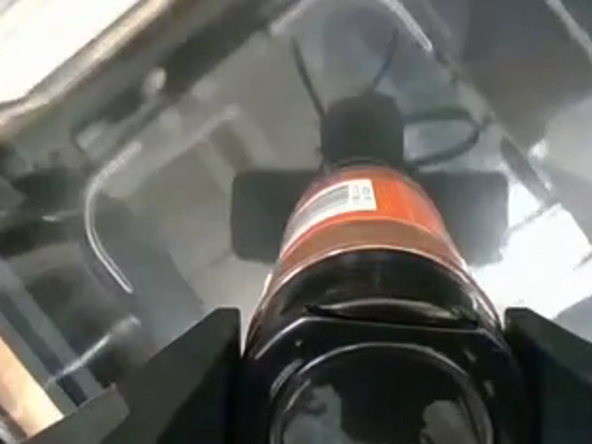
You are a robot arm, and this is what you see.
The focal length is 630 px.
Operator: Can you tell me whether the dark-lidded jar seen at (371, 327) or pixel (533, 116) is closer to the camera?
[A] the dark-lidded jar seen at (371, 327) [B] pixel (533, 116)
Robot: A
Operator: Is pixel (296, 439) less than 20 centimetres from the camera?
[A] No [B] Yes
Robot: B
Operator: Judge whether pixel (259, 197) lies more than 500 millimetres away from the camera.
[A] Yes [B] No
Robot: B
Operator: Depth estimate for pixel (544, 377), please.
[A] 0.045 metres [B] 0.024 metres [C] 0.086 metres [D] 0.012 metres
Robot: C
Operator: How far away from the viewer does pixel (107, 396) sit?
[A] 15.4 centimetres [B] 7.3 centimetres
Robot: B
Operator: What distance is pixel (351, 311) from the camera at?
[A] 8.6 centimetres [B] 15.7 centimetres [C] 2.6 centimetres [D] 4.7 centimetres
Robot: A
